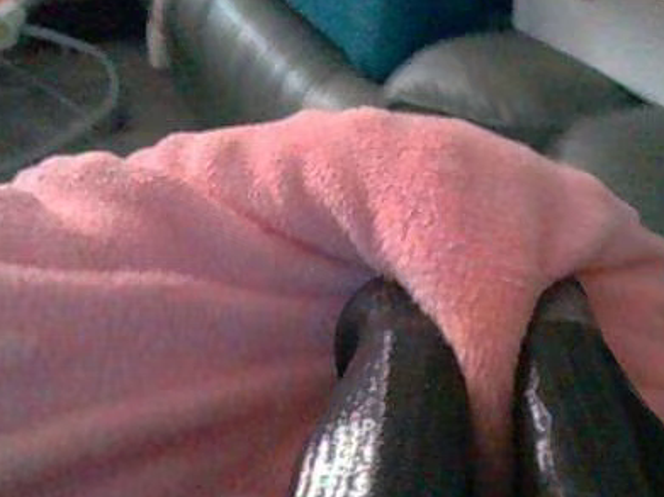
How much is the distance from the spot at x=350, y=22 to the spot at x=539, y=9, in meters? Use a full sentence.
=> The real-world distance between the spot at x=350, y=22 and the spot at x=539, y=9 is approximately 0.248 meters.
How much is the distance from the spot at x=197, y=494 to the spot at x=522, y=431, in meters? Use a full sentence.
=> The real-world distance between the spot at x=197, y=494 and the spot at x=522, y=431 is approximately 0.047 meters.
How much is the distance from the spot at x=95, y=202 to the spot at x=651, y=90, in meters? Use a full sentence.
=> The real-world distance between the spot at x=95, y=202 and the spot at x=651, y=90 is approximately 0.562 meters.
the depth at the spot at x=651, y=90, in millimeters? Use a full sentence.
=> The camera sees the spot at x=651, y=90 at a depth of 563 millimeters.
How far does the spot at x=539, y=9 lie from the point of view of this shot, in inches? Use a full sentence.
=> The spot at x=539, y=9 lies at roughly 26.0 inches from the camera.
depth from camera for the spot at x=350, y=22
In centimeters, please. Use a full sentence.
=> Along the camera's viewing axis, the spot at x=350, y=22 is 82.7 centimeters out.
